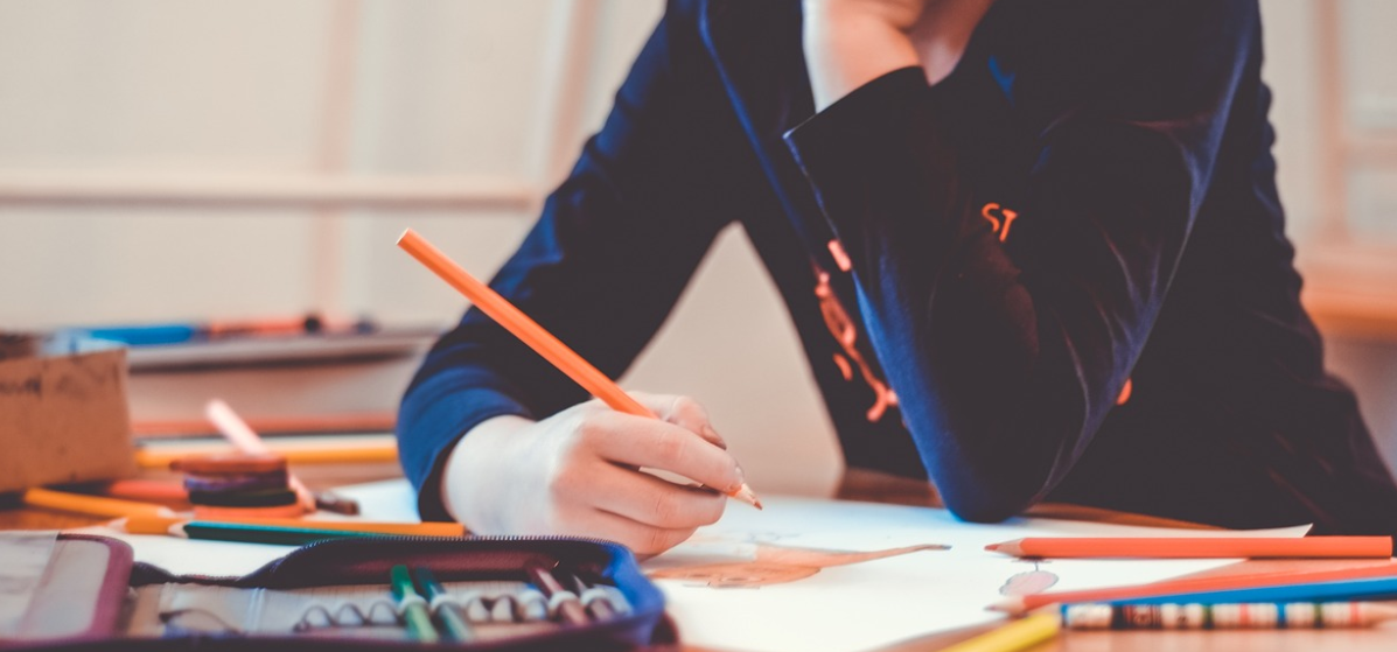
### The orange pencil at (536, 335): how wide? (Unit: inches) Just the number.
0.3

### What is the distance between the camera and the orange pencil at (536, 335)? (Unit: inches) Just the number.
28.2

